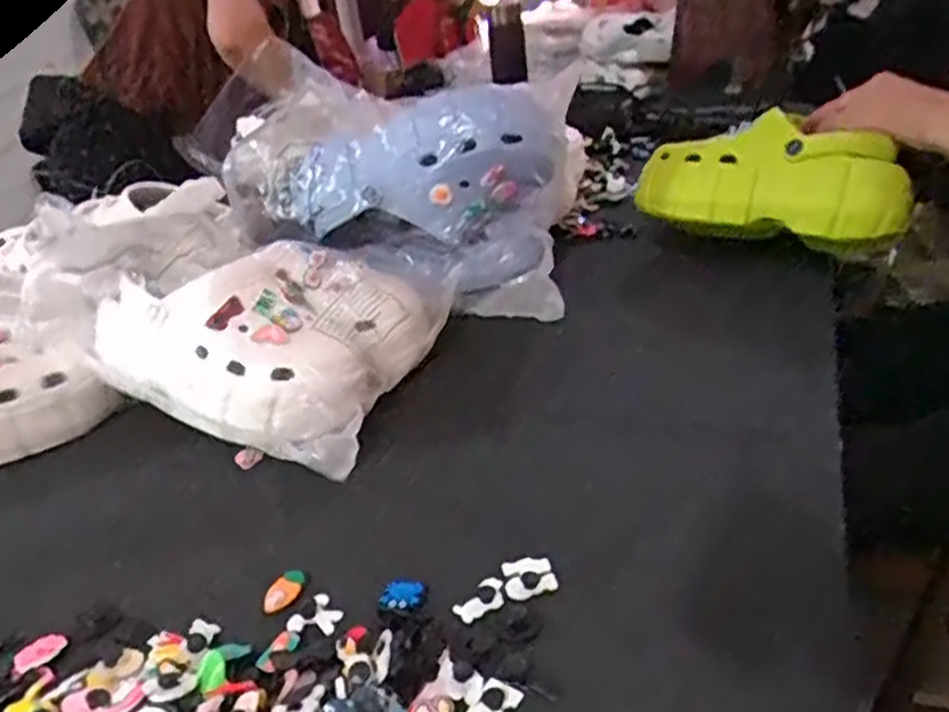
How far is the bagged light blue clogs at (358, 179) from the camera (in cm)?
79.4
